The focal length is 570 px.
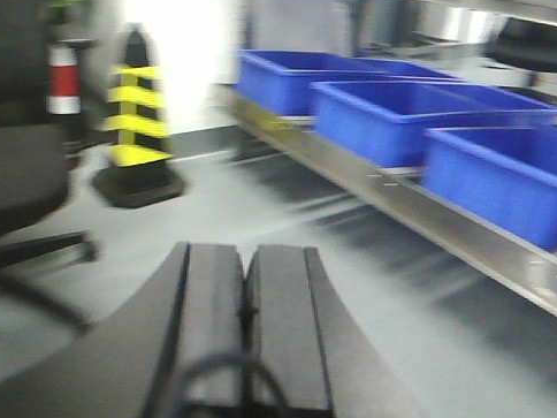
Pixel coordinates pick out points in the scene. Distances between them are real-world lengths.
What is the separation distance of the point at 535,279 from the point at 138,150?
4.107 feet

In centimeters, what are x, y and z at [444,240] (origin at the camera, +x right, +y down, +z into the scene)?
(39.7, 7.1, 140.8)

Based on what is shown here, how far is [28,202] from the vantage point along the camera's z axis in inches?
41.96

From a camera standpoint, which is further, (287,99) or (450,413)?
(287,99)

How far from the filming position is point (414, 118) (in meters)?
1.495

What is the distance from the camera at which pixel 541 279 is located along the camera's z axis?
1.228 m

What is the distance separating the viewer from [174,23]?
6.716ft

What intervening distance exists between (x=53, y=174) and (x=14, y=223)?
140 mm

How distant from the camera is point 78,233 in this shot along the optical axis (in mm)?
1633

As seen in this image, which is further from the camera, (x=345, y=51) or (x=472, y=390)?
(x=345, y=51)

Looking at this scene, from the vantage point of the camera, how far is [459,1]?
1.255m

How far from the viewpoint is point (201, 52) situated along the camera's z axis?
214.7 centimetres

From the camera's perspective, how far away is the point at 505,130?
167.2 cm

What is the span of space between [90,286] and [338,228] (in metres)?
0.861

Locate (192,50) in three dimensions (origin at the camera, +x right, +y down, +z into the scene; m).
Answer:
(-0.326, -0.612, 2.126)

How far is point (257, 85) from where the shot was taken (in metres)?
1.919

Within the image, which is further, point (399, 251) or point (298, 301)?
point (399, 251)

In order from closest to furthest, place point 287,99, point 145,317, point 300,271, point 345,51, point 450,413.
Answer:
point 145,317, point 300,271, point 450,413, point 287,99, point 345,51

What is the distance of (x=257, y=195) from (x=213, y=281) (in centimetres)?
204.2

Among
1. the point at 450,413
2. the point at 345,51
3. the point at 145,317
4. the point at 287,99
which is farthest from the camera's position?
the point at 345,51

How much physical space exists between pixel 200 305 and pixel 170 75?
2.134m

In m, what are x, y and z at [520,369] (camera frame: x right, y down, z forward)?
(0.576, 0.379, 1.454)

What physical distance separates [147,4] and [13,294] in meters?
1.137
